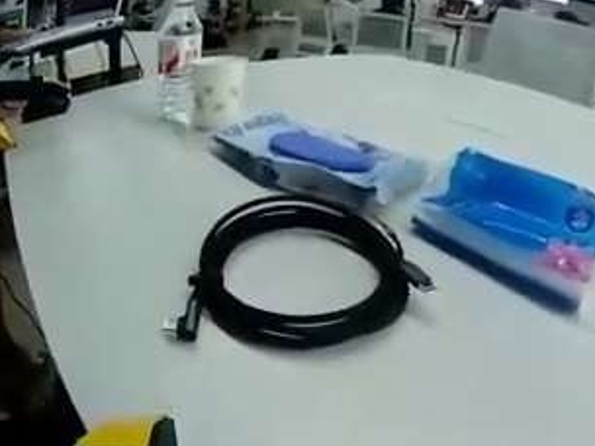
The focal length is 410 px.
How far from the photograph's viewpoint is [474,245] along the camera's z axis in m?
0.251

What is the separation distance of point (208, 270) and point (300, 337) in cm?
6.9

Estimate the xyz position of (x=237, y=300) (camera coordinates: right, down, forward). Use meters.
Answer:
(-0.032, 0.039, 0.213)

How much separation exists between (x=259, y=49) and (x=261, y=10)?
608 millimetres

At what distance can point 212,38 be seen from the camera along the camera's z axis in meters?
5.038

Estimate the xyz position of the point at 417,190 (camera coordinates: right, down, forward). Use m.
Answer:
(0.105, -0.029, 0.353)

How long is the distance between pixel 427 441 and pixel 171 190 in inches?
11.33

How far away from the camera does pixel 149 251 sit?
0.903 feet

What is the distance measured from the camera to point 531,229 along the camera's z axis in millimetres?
232

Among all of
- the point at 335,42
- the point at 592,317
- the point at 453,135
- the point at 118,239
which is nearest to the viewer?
the point at 592,317

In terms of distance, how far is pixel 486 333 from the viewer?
0.201 meters

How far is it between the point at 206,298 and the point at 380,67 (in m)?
0.915

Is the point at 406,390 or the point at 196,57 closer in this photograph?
the point at 406,390

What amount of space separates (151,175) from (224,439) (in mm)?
287

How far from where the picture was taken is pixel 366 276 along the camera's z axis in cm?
24.8

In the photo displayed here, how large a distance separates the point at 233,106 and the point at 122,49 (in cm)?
201.7

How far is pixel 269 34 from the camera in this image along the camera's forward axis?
190.14 inches

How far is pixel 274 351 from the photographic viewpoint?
198mm

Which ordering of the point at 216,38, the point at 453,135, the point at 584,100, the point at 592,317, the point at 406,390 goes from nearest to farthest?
1. the point at 406,390
2. the point at 592,317
3. the point at 453,135
4. the point at 584,100
5. the point at 216,38

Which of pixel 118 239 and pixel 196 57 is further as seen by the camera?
pixel 196 57

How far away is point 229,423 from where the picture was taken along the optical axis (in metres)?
0.162

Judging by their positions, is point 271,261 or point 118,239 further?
point 118,239

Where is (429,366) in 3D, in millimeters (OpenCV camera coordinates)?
(61, 70, 184)
